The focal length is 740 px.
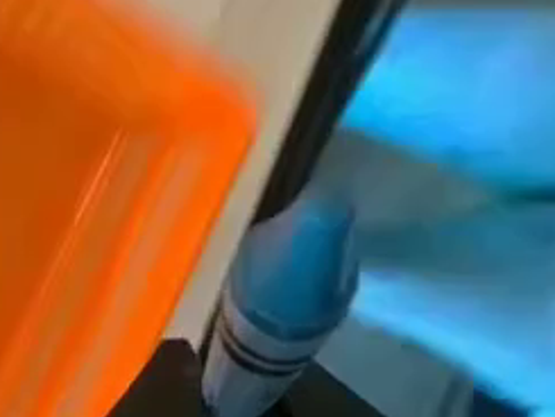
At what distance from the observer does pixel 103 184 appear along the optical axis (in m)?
0.26

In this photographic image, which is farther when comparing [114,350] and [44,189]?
[44,189]

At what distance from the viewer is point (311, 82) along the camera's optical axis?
0.32 metres

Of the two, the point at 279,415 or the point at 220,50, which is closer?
the point at 279,415

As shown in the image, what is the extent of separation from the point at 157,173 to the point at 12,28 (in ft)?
0.22

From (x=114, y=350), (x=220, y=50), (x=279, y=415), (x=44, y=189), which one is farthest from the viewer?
(x=220, y=50)

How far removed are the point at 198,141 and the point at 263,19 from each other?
0.279ft

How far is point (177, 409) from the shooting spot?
0.08 meters

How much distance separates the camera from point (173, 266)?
22.2 centimetres

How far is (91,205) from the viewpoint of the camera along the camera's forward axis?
0.838 ft

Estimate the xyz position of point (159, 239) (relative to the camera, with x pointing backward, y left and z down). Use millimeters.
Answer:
(-230, 38, 10)

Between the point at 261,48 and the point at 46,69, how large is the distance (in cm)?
9.5

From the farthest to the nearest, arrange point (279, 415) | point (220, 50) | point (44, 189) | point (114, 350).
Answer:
point (220, 50) > point (44, 189) > point (114, 350) > point (279, 415)

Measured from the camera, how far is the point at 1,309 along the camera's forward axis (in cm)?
23.8

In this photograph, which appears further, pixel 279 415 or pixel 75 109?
pixel 75 109

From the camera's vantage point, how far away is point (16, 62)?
0.760 feet

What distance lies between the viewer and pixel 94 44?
21.8 cm

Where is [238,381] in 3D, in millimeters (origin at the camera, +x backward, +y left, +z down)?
(-79, 4, 19)

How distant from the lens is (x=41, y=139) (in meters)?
0.24

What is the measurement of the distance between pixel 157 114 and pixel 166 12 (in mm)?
45

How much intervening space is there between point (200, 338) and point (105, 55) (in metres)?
0.13

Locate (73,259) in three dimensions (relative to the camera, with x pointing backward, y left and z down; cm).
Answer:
(-25.2, 7.2, 1.8)

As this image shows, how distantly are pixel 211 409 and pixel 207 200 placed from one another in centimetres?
14.2
